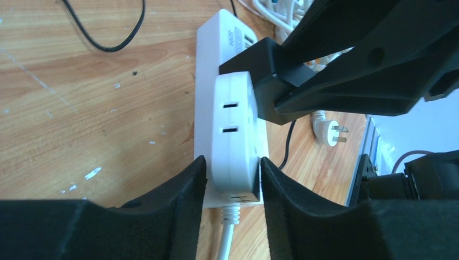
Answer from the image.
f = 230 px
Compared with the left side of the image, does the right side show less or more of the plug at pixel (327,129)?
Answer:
more
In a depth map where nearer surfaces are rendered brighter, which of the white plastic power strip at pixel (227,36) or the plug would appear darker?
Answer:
the plug
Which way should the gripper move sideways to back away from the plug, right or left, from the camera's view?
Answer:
left
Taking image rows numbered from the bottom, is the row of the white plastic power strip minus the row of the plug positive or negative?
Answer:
positive
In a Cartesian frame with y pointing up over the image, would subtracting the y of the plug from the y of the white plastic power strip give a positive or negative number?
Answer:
positive
